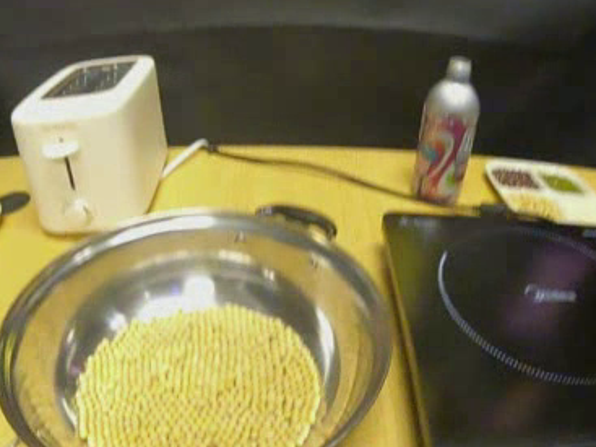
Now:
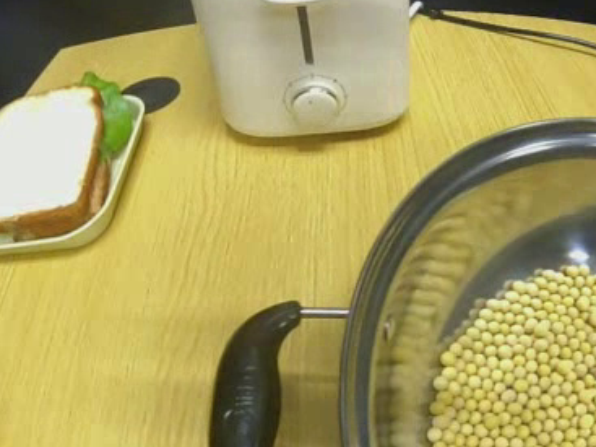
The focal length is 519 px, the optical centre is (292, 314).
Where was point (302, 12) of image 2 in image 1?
[67, 161]
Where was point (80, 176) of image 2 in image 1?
out of view
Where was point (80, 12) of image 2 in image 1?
out of view
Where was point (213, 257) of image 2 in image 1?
[6, 293]
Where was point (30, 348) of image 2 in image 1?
out of view
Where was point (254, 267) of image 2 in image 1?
hidden
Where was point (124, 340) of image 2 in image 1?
out of view
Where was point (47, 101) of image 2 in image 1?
out of view
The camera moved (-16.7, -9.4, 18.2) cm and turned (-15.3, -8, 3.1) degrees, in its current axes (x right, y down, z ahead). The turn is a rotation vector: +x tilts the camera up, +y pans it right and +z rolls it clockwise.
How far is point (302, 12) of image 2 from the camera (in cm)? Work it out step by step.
Match in image 1: (67, 161)
Lens distortion: too large to triangulate
Depth by eye: about 21.7 cm
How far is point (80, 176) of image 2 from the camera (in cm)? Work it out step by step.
Match in image 1: out of view, so can't triangulate
Depth by eye: about 26.0 cm
